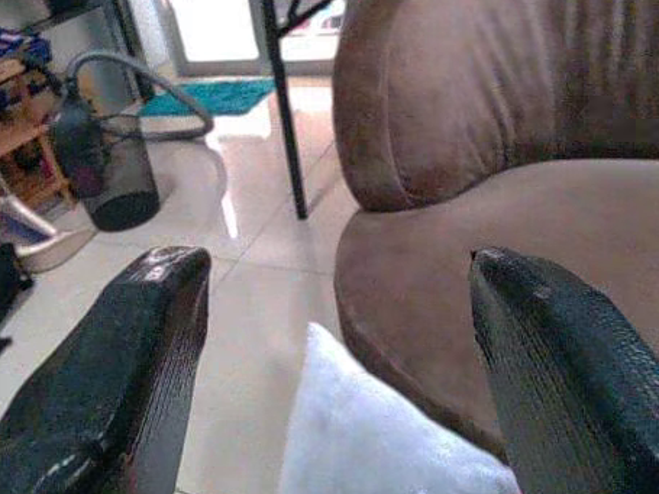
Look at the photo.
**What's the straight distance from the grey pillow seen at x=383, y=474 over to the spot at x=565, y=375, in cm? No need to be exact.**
About 49 centimetres

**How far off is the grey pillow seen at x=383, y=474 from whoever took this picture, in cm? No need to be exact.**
About 53 centimetres

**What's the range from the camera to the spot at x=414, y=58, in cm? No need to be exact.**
About 72 centimetres

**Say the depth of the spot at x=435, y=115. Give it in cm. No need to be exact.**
About 74 centimetres

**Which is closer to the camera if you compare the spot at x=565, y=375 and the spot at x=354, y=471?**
The spot at x=565, y=375

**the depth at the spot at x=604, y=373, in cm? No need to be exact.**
About 7 centimetres

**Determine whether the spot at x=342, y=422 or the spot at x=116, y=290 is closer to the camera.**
The spot at x=116, y=290

